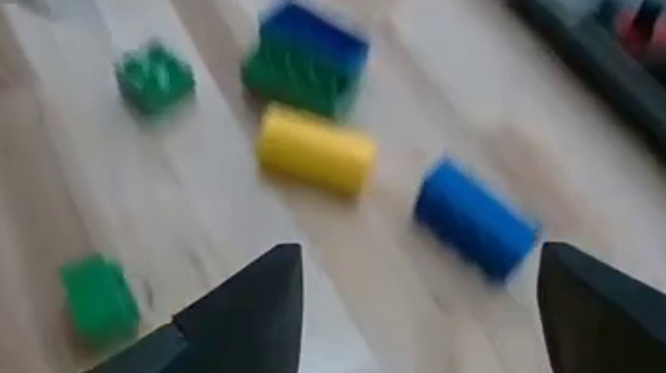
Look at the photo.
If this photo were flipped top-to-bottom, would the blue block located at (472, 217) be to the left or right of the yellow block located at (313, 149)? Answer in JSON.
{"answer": "right"}
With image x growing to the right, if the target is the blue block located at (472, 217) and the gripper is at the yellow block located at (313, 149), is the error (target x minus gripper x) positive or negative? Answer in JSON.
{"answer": "positive"}
